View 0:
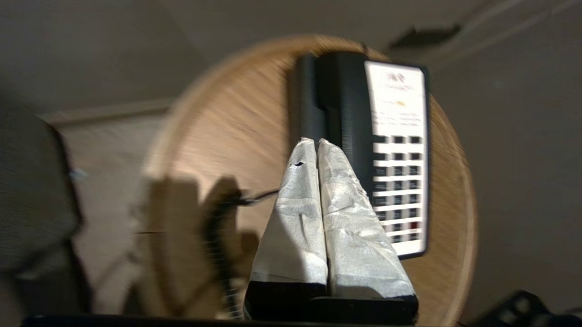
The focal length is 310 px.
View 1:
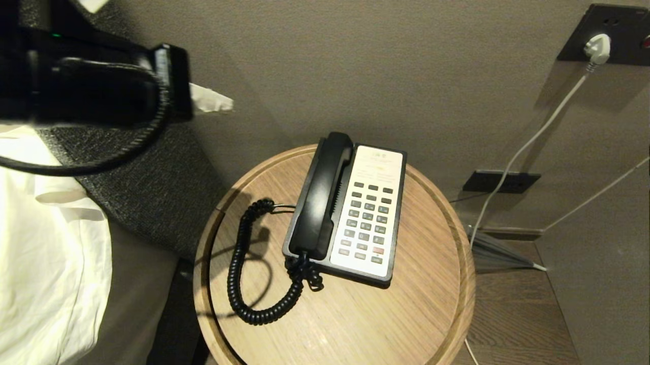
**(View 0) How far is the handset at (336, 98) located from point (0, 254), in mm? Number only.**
393

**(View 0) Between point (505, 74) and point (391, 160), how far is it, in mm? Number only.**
793

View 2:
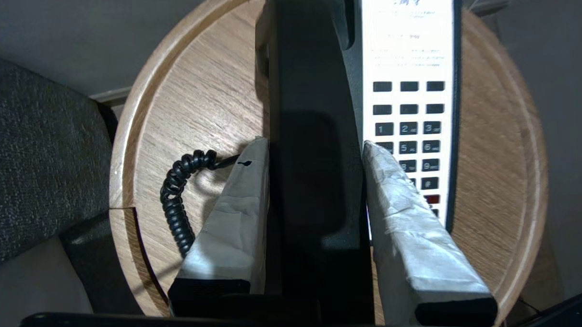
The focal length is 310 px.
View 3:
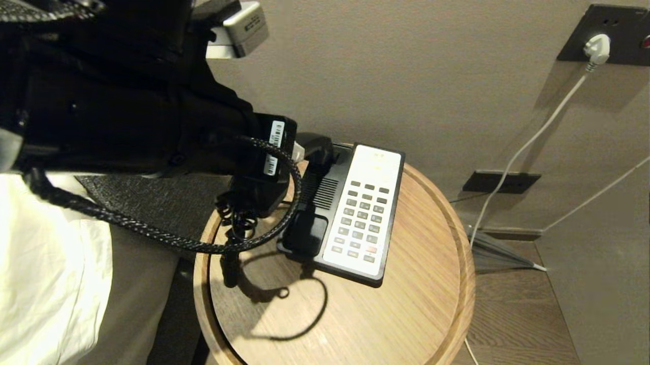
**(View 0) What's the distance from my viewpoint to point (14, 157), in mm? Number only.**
427

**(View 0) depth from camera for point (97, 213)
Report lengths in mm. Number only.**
766

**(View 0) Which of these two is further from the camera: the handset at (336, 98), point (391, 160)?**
point (391, 160)

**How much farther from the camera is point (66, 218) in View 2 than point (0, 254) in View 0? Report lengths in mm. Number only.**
119

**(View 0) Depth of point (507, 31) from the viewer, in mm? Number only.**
857

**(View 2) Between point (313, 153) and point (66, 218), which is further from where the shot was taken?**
point (66, 218)

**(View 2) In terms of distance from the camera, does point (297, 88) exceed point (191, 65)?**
No.

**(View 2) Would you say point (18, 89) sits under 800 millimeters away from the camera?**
Yes.

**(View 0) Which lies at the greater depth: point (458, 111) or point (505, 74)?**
point (458, 111)

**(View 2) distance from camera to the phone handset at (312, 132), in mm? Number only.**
111

